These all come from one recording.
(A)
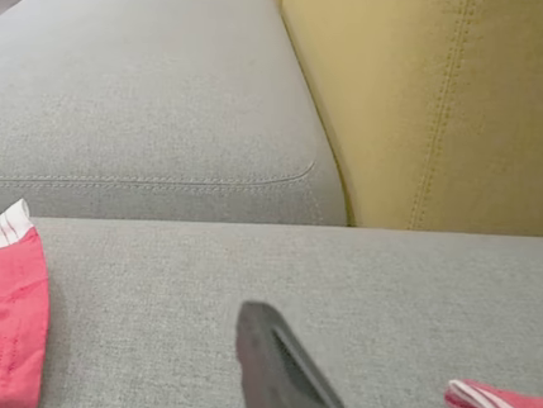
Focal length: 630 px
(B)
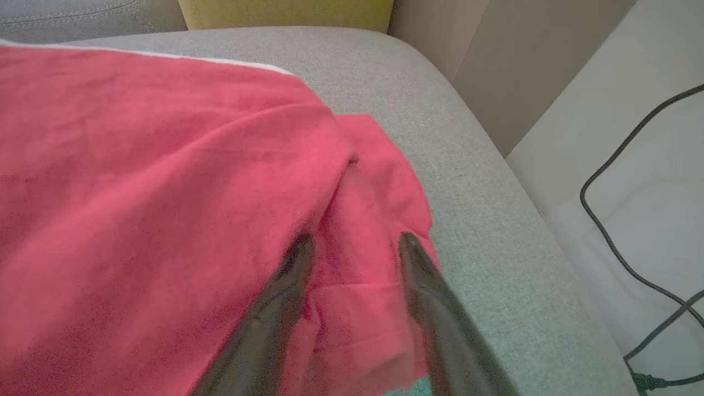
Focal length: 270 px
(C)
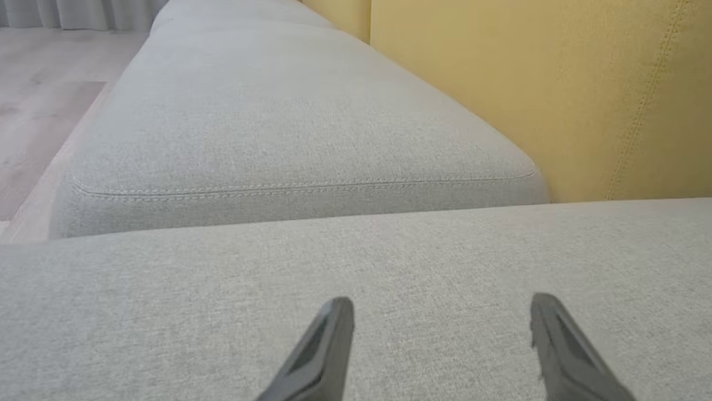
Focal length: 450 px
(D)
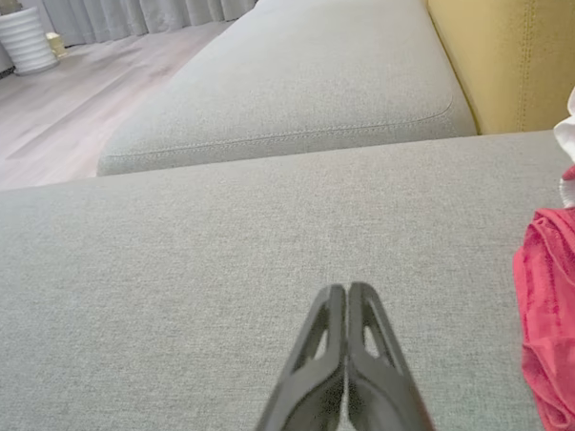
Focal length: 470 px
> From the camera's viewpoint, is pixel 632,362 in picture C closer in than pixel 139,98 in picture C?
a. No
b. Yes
b
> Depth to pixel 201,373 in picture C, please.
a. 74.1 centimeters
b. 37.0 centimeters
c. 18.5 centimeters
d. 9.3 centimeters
c
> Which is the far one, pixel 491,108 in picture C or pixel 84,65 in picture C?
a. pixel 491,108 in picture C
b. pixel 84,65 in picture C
b
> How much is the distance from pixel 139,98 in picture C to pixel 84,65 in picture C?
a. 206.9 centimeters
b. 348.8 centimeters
a
